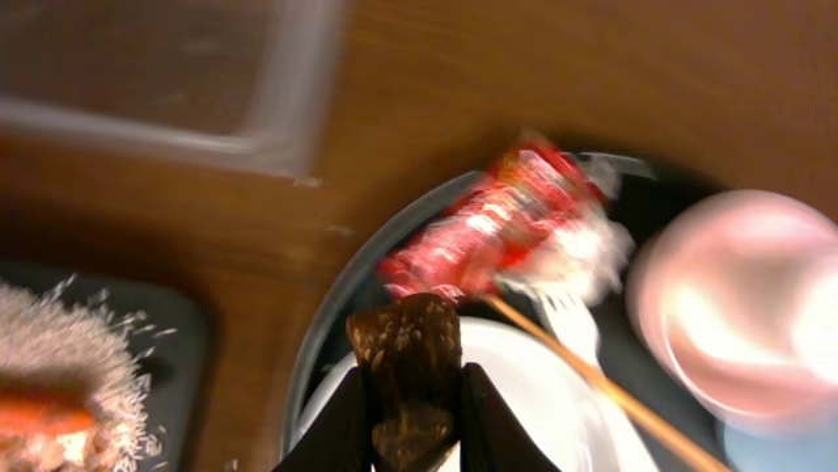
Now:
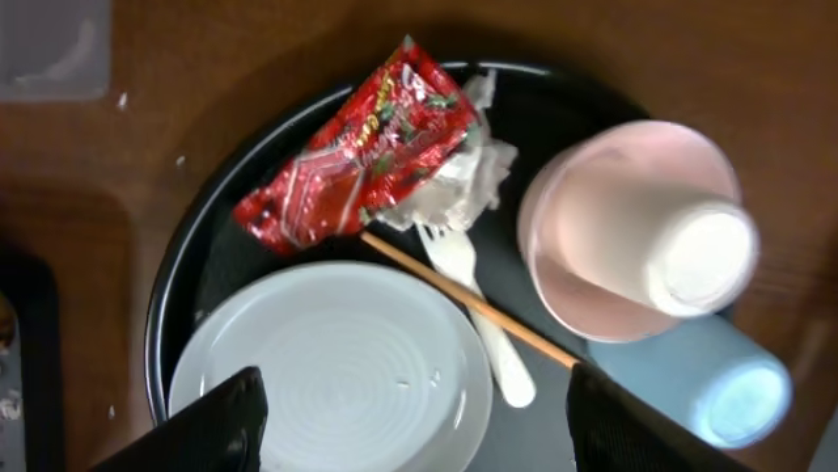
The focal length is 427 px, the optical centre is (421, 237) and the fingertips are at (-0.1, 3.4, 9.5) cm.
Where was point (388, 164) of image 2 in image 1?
[513, 228]
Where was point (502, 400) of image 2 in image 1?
out of view
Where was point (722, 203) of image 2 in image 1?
out of view
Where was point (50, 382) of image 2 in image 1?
[194, 422]
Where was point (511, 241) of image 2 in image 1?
[624, 320]
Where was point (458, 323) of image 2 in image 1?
[584, 401]
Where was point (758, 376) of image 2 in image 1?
out of view
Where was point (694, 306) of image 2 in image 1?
out of view
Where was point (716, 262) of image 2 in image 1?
out of view
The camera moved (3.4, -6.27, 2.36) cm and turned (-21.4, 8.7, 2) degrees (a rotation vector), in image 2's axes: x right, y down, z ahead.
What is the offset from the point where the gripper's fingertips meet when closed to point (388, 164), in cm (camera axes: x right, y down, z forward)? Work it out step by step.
Same point in image 1: (513, 228)
Lens distortion: small
Corrected for the turn = (513, 228) rotated by (21.4, -8.7, -2) degrees = (448, 59)
Parallax in y = 59 - 164 = -105 px
Pixels from centre = 59 - 237 = -178 px
Depth = (focal length × move down - pixels from centre × move ahead) / parallax = (427 × (-6.27) - (-178) × 2.36) / (-105) = (-2677.29 - (-420.08)) / (-105) = -2257.21 / (-105) = 21.5 cm
Right of the camera = (x - centre x) × depth / focal length = (388 - 421) × 21.5 / 427 = -1.7 cm
Down from the camera = (y - centre y) × depth / focal length = (164 - 237) × 21.5 / 427 = -3.7 cm
From the fingertips = (right, down, depth) - fingertips = (-1.7, -3.7, 21.5) - (-0.1, 3.4, 9.5) = (-1.6, -7.1, 12.0) cm
Would closing now pinch that exact spot? no
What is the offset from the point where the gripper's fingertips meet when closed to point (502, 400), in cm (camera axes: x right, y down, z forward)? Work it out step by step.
Same point in image 1: out of view, so can't triangulate
Depth by eye ≈ 29.5 cm
Right of the camera = (x - centre x) × depth / focal length = (502 - 421) × 29.5 / 427 = 5.6 cm
Down from the camera = (y - centre y) × depth / focal length = (400 - 237) × 29.5 / 427 = 11.3 cm
From the fingertips = (right, down, depth) - fingertips = (5.6, 11.3, 29.5) - (-0.1, 3.4, 9.5) = (5.7, 7.9, 20.0) cm
Would closing now pinch that exact spot? no
